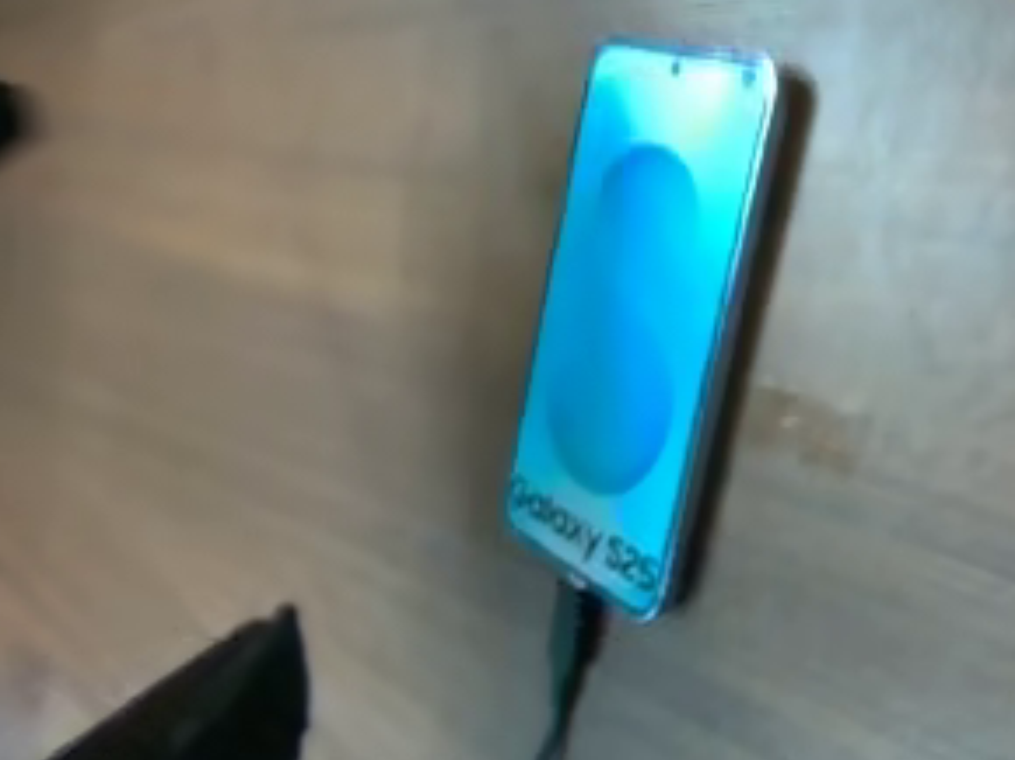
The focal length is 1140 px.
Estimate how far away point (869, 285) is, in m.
0.260
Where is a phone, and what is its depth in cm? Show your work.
Location: (666, 194)
Endpoints: (588, 586), (694, 50)
Apparent size = √((694 − 588)² + (586 − 50)²) = 546 px
Actual size ≈ 14.4 cm
Distance = focal length × actual size ÷ apparent size = 1140 × 14.4 ÷ 546 = 30.1 cm
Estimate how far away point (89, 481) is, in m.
0.558
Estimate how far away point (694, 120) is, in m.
0.288
